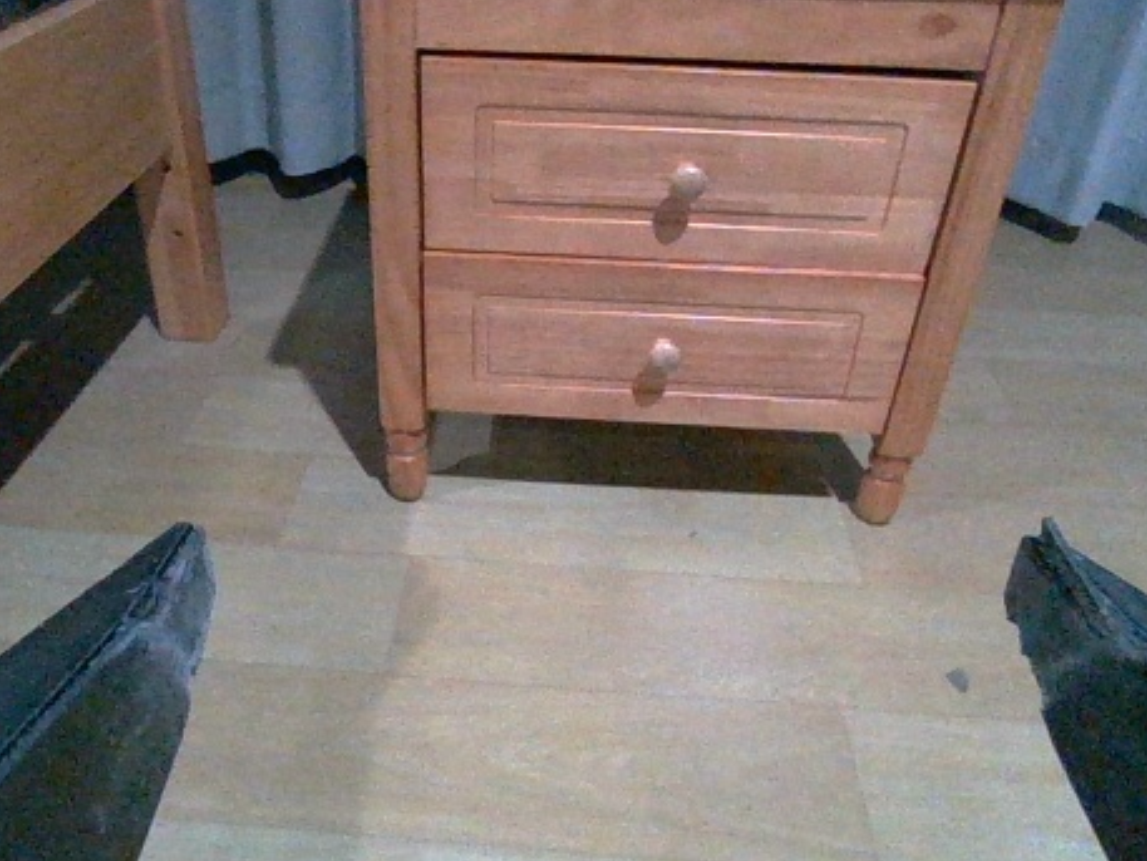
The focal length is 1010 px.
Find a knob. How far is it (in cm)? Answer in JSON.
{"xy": [686, 181], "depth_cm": 68.5}
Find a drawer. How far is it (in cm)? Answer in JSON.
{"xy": [553, 156], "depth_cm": 68.7}
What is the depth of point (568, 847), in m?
0.590
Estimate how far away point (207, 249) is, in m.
1.010
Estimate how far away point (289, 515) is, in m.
0.834
